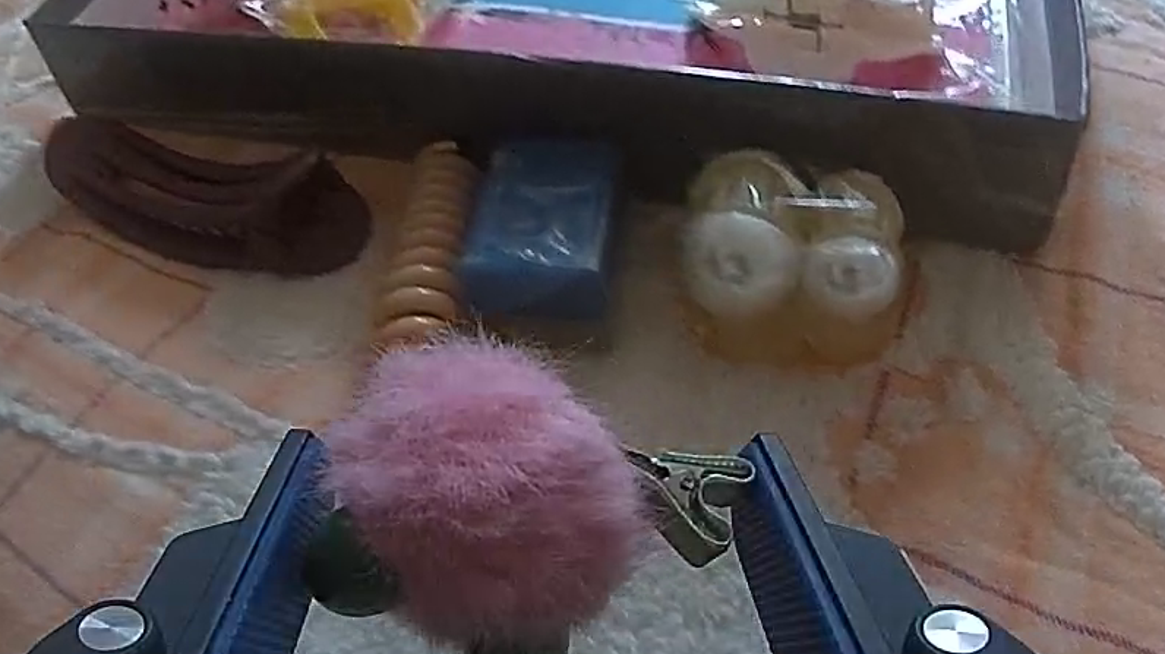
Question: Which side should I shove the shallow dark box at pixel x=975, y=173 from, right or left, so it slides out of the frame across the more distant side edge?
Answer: right

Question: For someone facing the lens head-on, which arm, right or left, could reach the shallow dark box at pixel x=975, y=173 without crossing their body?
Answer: left

